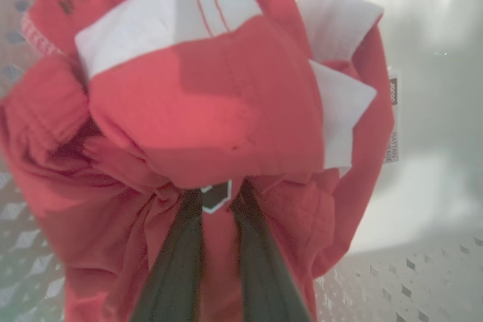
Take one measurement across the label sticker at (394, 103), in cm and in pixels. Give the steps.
True size ≈ 6.0 cm
Opposite edges: (391, 162), (397, 72)
Size in pixels = √((397 - 391)² + (162 - 72)²) = 90 px
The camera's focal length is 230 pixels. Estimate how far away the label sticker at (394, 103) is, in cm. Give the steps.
Depth = focal length × true size / size in pixels = 230 × 6.0 / 90 = 15.3 cm
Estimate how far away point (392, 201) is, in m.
0.166
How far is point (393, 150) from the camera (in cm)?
15.4
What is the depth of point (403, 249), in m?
0.169
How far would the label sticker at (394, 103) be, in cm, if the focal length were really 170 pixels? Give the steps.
Depth = focal length × true size / size in pixels = 170 × 6.0 / 90 = 11.3 cm
